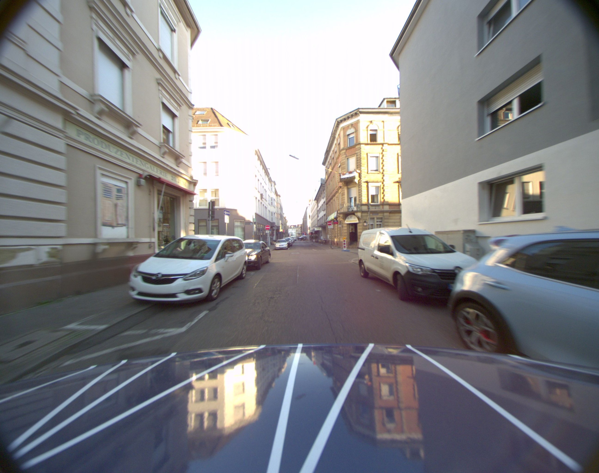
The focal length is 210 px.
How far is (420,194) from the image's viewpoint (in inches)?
391

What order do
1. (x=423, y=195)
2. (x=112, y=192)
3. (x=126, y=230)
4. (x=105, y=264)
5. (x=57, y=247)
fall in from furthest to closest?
(x=423, y=195)
(x=126, y=230)
(x=112, y=192)
(x=105, y=264)
(x=57, y=247)

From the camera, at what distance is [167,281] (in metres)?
4.45

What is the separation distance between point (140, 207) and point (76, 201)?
230 centimetres

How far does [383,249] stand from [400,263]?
1147 millimetres

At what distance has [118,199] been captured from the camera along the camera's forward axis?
7048 millimetres

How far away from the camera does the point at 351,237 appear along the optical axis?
89.5 ft

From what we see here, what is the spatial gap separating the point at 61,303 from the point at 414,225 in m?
12.8

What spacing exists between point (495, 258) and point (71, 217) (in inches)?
352

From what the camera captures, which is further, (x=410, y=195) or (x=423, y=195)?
(x=410, y=195)

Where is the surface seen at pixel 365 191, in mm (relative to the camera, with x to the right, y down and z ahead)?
(7789, -5625, 25196)

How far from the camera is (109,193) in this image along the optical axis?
6.75 metres

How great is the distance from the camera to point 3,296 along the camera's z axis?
4035 mm

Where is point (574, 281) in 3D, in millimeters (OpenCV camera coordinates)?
(2322, 362, 1783)

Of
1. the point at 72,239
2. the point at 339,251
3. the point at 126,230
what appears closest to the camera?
the point at 72,239

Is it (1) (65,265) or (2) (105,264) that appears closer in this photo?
(1) (65,265)

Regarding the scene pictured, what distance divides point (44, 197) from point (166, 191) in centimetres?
499

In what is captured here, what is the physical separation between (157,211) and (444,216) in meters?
11.5

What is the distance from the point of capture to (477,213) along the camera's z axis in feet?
22.4

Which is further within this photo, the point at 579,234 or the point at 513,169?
the point at 513,169

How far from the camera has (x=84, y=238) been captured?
587cm

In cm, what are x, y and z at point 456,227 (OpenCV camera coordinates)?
(572, -42, 771)

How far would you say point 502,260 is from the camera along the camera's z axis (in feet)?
8.05
